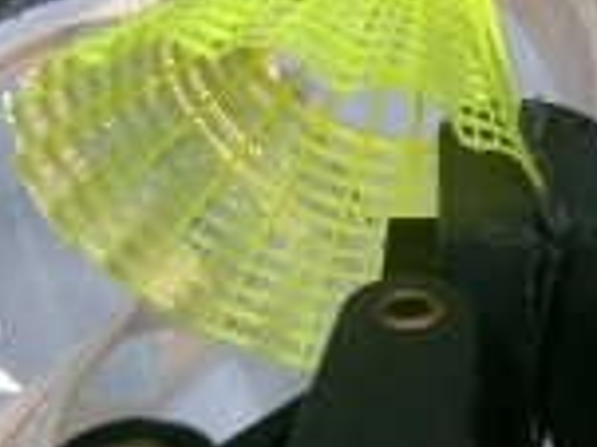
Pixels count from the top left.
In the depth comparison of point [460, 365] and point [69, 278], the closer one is point [460, 365].
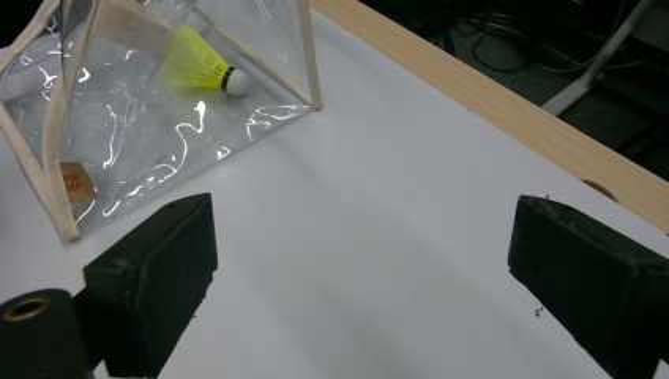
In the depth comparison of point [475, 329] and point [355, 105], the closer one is point [475, 329].
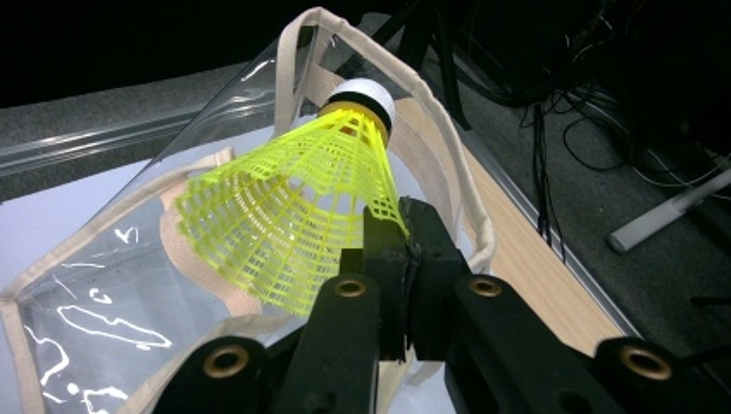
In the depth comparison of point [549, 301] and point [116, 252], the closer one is point [116, 252].
